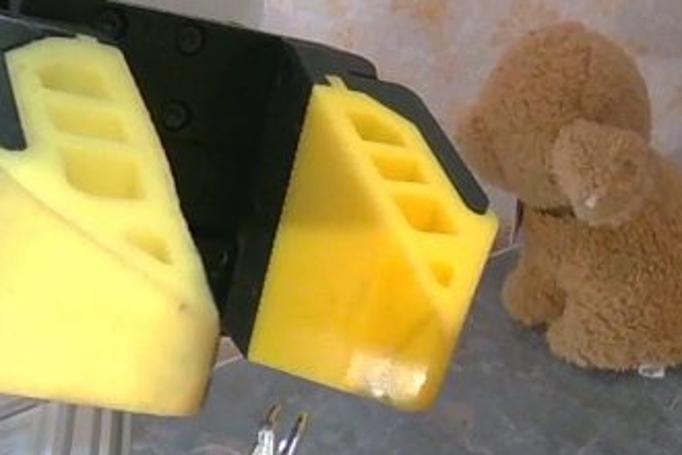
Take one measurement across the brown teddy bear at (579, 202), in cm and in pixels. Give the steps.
Real size ≈ 22.6 cm
Edges: (498, 65), (676, 363)
Size in the image = sqrt((676 - 498)^2 + (363 - 65)^2) = 347 px
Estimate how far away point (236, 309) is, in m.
0.176
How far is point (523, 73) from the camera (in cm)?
49.1
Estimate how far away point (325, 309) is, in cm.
14.1
